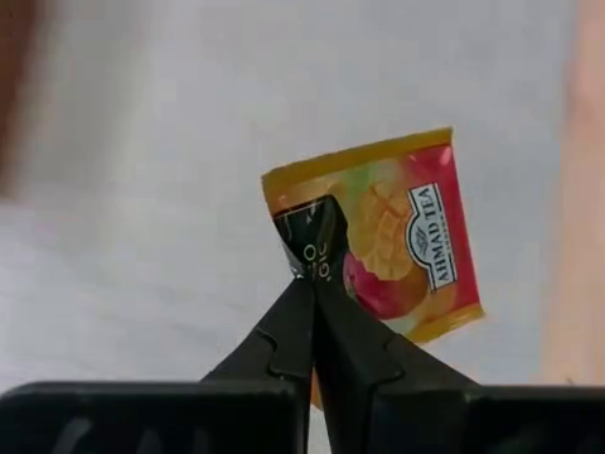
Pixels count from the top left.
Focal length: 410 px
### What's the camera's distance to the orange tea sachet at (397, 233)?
11.8 centimetres

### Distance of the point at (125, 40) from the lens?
19.9 centimetres

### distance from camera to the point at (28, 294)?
20.0 centimetres

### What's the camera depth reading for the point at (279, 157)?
18.7 centimetres

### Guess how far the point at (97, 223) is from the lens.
19.7 centimetres

